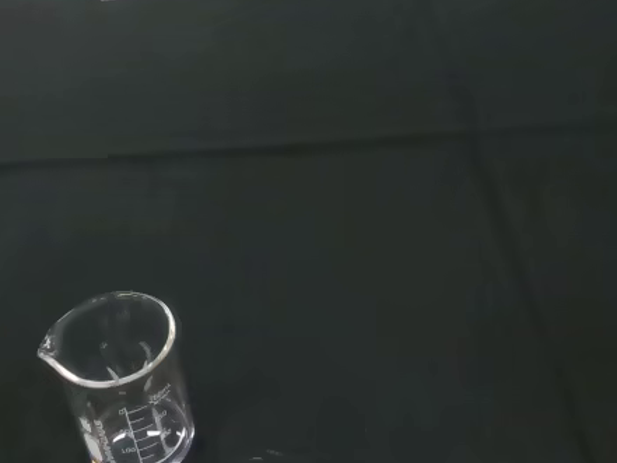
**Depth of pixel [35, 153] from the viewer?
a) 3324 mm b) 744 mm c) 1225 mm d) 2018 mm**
b) 744 mm

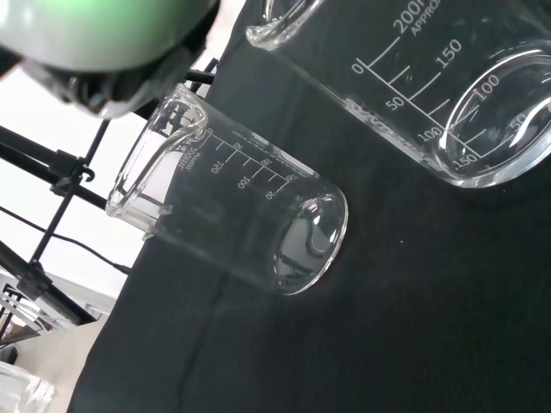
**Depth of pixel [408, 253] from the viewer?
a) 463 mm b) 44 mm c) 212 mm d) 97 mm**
c) 212 mm

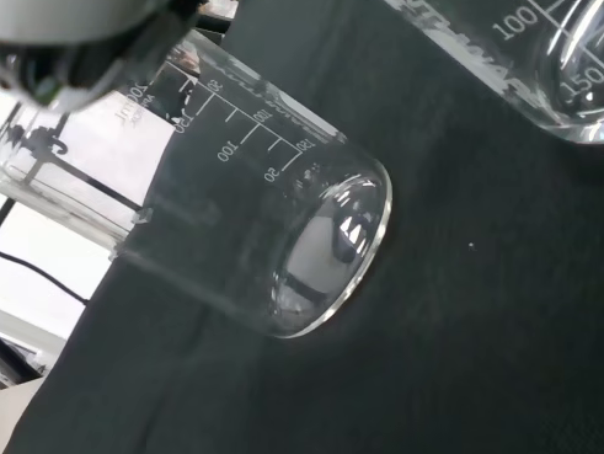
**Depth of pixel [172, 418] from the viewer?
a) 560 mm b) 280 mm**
b) 280 mm

